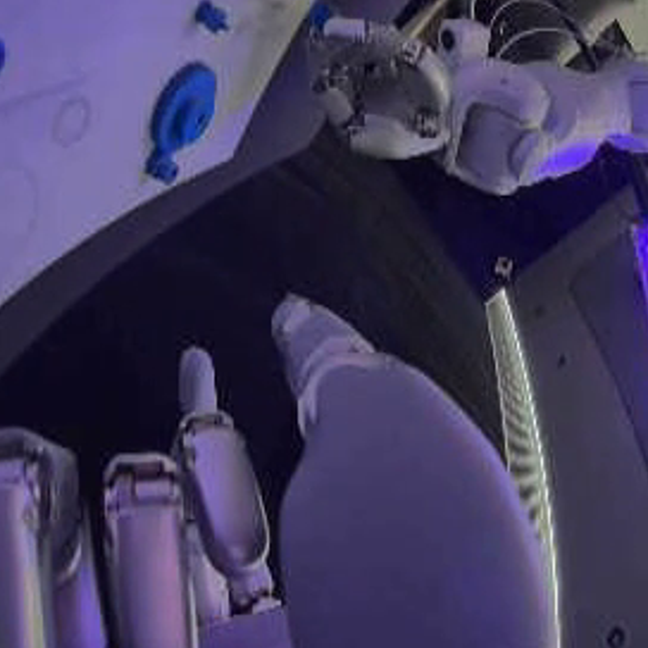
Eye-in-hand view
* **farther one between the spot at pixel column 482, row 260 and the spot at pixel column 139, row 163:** spot at pixel column 482, row 260
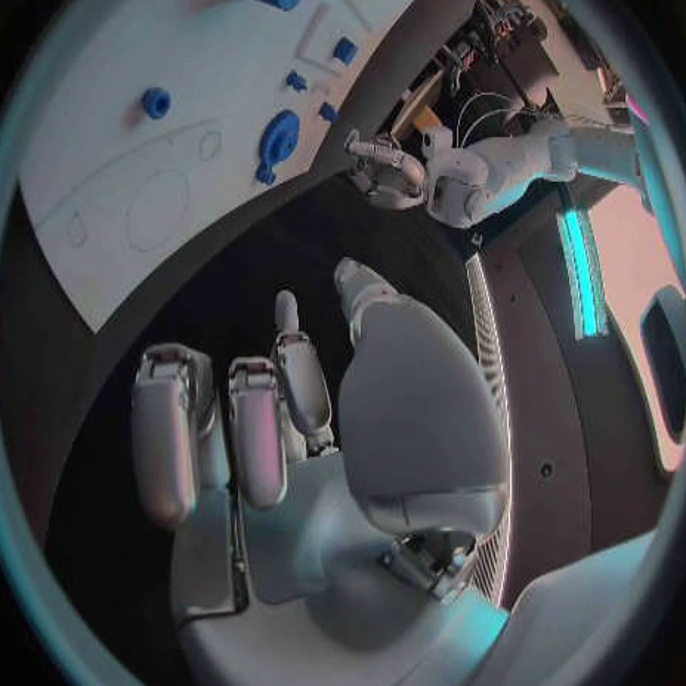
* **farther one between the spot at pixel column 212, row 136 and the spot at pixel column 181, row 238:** spot at pixel column 181, row 238
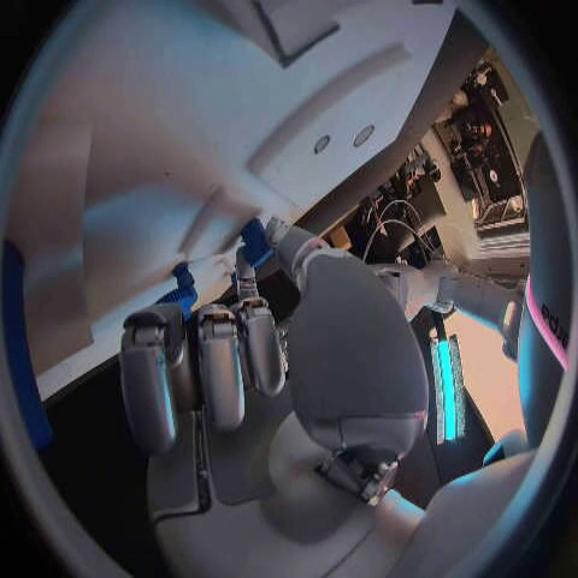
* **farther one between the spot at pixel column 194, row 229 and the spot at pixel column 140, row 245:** spot at pixel column 194, row 229
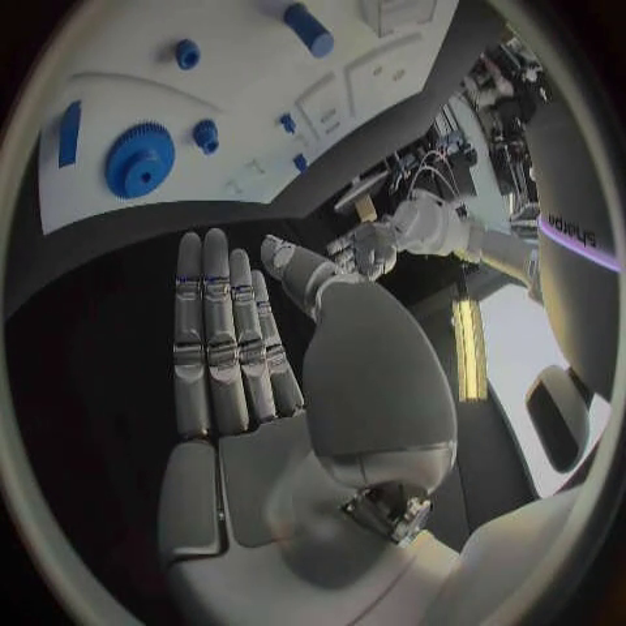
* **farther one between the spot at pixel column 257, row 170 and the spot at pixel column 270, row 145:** spot at pixel column 257, row 170
